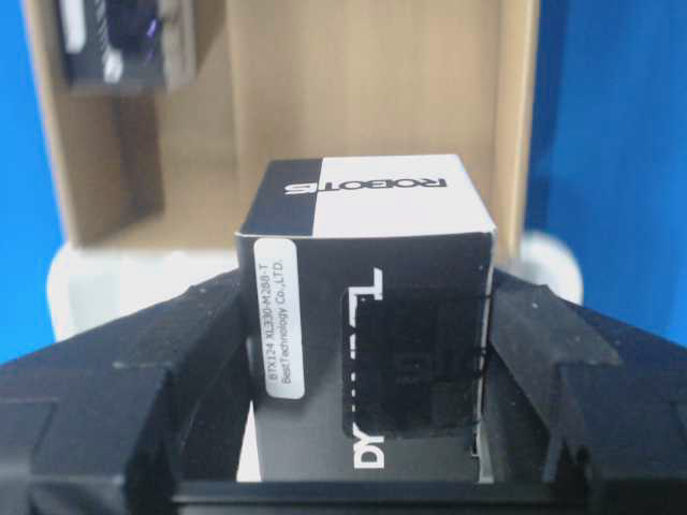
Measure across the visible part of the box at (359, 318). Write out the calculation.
True size: about 4.4 cm
Endpoints: (248, 318), (486, 318)
Apparent size = 486 - 248 = 238 px
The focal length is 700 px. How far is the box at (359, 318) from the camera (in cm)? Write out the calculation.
Distance = focal length * true size / apparent size = 700 * 4.4 / 238 = 12.9 cm
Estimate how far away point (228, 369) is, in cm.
13.1
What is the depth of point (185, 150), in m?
0.39
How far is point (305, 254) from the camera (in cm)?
12.3
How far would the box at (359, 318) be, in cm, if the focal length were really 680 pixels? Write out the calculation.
Distance = focal length * true size / apparent size = 680 * 4.4 / 238 = 12.6 cm
